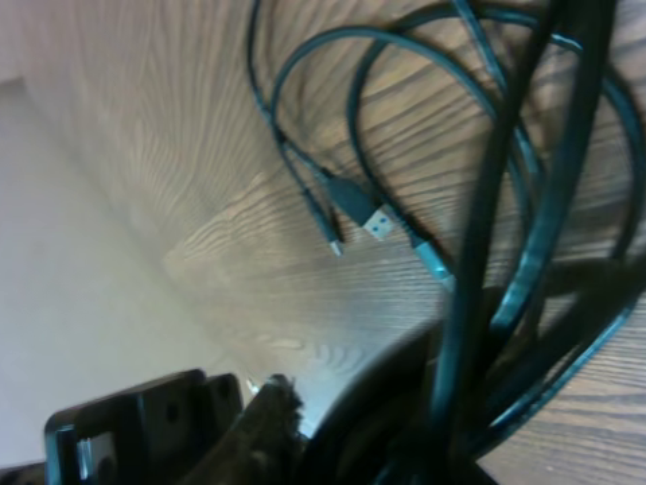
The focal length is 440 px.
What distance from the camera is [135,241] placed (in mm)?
868

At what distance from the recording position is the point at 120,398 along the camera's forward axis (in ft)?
0.497

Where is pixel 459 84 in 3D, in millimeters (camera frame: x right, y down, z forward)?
(48, -56, 150)

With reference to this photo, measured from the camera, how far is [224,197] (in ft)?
1.281

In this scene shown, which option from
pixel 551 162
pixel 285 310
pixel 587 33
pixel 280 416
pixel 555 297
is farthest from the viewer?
pixel 285 310

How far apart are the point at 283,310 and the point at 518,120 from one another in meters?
0.350

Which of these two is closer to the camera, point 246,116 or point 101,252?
point 246,116

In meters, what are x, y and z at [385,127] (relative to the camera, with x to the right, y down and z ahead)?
(0.028, -0.051, 0.190)

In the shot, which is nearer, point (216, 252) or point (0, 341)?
point (216, 252)

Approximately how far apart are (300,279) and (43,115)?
2.376 feet

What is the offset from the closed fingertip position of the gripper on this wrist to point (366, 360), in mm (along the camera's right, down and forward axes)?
(31, 64, 271)

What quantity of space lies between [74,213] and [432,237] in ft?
2.657

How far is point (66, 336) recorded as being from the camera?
806 mm

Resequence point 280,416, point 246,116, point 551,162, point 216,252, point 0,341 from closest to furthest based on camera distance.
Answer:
point 280,416 < point 551,162 < point 246,116 < point 216,252 < point 0,341

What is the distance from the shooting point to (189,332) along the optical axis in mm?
884

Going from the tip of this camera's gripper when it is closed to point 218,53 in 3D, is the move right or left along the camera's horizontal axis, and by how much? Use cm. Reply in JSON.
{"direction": "left", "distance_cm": 6.6}

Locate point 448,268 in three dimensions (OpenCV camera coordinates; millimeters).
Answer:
(62, 13, 212)

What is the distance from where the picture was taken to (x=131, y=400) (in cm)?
15.3

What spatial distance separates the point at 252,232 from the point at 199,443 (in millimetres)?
243

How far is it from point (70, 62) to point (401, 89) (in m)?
0.473

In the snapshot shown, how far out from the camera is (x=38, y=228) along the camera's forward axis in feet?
2.661

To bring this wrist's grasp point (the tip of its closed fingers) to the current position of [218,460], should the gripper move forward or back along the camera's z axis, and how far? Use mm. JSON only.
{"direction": "back", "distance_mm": 34}

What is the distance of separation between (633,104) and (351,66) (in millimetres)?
108

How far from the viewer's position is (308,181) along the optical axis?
0.872ft

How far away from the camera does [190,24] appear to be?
26.1cm

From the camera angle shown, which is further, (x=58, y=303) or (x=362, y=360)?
(x=58, y=303)

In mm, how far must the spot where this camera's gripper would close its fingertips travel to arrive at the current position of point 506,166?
104
